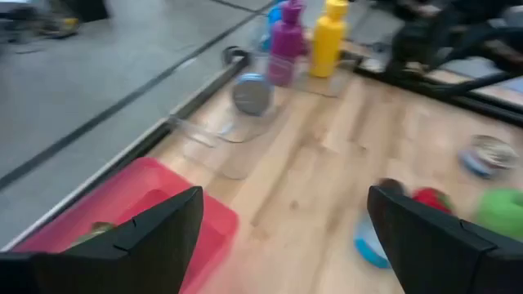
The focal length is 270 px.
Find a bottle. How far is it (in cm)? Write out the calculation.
Location: (331, 25)
Edges: (313, 33), (341, 41)
Span in the image = √((341 - 313)² + (41 - 33)²) = 29 px
Real span ≈ 6.8 cm
Distance = focal length · real span / span in the image = 270 · 6.8 / 29 = 63.3 cm
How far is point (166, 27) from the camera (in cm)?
265.7
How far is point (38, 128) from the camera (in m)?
1.620
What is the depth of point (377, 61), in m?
0.759
